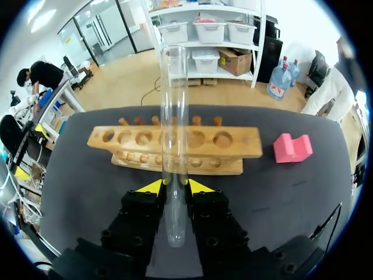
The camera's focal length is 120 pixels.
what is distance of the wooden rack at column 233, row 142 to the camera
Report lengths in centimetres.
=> around 12.1 centimeters
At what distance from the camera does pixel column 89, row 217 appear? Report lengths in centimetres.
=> around 16.5 centimeters
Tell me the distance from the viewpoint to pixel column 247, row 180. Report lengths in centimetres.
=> around 17.2 centimeters
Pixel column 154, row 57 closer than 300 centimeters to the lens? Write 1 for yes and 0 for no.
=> 1
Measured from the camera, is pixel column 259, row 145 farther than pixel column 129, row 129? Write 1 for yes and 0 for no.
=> 0
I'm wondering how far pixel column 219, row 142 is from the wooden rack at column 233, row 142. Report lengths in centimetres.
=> around 1.5 centimeters
